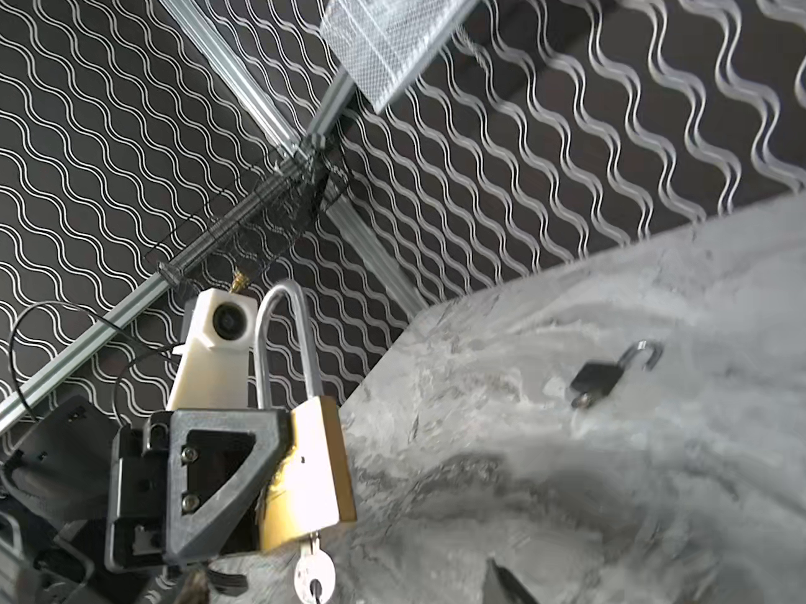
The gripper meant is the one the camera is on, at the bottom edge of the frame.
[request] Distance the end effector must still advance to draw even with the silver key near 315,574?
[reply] around 1.6 inches
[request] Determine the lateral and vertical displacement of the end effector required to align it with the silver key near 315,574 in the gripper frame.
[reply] 0.4 inches to the left / 1.9 inches down
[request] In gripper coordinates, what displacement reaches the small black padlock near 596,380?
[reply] 8.6 inches to the right / 3.5 inches down / 9.6 inches forward
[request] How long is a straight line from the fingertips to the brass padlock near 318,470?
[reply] around 2.3 inches
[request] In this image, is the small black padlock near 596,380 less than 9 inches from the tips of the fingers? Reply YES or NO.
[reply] NO
